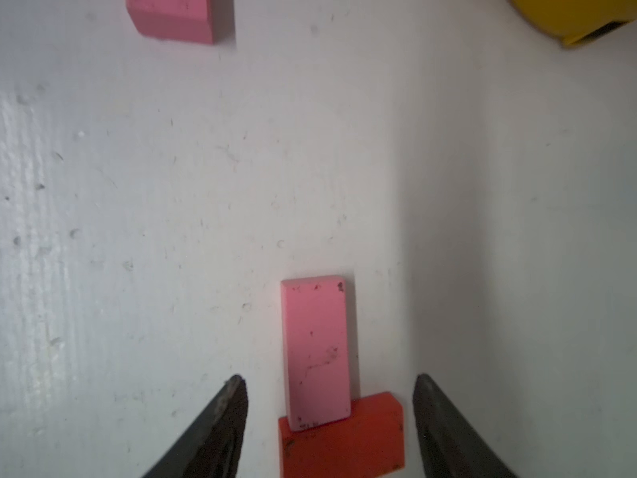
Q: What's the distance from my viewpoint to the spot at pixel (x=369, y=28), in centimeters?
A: ~14.3 centimeters
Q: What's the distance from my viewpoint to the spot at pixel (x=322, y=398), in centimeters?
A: ~12.2 centimeters
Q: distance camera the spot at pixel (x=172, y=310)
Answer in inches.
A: ~4.7 inches
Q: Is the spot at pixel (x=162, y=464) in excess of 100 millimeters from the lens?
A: no
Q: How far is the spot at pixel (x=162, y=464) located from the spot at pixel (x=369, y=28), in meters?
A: ~0.185 meters
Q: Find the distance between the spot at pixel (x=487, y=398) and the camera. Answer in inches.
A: ~6.6 inches
